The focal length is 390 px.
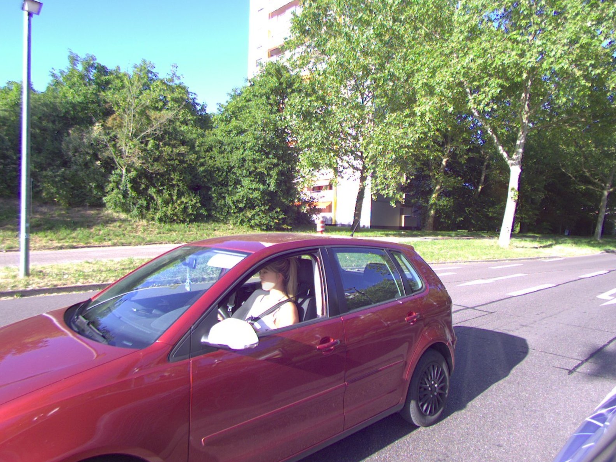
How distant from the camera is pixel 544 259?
1912 cm

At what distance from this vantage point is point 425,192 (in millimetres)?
43176

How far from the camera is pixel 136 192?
18.9 metres

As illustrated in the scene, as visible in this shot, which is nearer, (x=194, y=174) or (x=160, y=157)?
(x=160, y=157)

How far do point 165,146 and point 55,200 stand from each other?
577 cm

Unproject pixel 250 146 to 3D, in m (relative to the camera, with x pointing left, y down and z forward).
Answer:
(3.39, -4.80, 22.49)

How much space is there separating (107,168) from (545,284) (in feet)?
64.4

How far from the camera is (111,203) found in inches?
714

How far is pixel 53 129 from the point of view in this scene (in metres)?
20.2

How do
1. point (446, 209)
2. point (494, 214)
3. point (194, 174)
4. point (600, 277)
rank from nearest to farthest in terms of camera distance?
point (600, 277)
point (194, 174)
point (446, 209)
point (494, 214)

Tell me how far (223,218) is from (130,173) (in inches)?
211

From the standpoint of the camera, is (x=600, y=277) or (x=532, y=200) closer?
(x=600, y=277)

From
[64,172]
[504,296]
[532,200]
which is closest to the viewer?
[504,296]

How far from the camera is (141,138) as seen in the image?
19.7 m

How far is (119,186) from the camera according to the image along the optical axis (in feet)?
61.9

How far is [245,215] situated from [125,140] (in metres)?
7.29

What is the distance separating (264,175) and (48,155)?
11.1m

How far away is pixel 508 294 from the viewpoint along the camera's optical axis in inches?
362

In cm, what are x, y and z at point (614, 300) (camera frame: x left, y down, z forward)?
(-660, 143, 876)

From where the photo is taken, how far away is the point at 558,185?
2028 inches

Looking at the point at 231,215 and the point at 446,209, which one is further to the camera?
the point at 446,209

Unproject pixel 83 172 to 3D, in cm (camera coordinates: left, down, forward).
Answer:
(1119, -282, 1866)

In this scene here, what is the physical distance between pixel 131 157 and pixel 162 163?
104 inches
